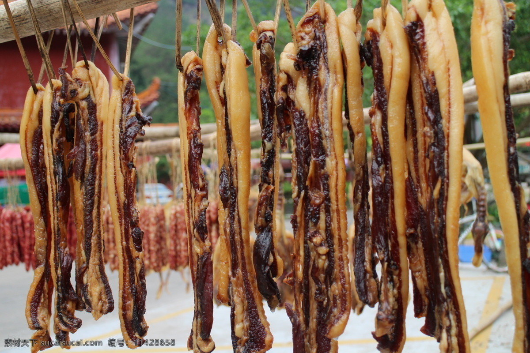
Report the point-to-point distance between the dried meat hanging at (126, 202) and the hanging rope at (129, 42).
18.1 cm

In the real world, how wide is the hanging rope at (129, 42)?
0.5 cm

Could you tell me how long the dried meat hanging at (126, 202) is in the real world?
37.4 cm

